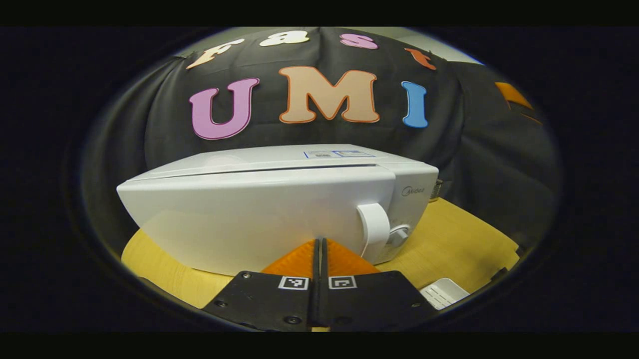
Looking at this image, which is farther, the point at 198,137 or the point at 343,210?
the point at 198,137

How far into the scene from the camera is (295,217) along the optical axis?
0.133 m

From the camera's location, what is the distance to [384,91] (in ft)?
1.638

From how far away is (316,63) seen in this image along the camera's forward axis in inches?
17.20

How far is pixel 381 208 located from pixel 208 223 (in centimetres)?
16.7

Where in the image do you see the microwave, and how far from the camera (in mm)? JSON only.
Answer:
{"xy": [259, 214], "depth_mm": 127}

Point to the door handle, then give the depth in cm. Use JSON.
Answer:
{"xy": [375, 227], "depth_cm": 12.8}

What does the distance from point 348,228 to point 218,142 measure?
57.7 cm

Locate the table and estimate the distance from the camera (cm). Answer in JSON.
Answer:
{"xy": [449, 235], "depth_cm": 30.7}

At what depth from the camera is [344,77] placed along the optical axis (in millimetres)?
471

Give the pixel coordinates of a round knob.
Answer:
(399, 235)

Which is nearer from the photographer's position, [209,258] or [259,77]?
[209,258]

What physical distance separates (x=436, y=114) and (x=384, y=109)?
11.36 inches

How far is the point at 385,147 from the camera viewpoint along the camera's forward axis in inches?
23.62

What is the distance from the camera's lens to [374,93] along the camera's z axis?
0.508m

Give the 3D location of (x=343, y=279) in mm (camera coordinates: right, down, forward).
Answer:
(13, 59, 70)

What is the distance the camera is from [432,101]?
19.67 inches

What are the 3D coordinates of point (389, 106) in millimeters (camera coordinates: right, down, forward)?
(279, -344, 524)

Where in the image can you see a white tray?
[444,293]

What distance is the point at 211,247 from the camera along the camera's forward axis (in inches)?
5.59

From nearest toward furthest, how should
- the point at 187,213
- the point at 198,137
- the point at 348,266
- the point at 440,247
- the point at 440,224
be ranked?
the point at 348,266 → the point at 187,213 → the point at 440,247 → the point at 440,224 → the point at 198,137

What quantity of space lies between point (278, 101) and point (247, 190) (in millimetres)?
496
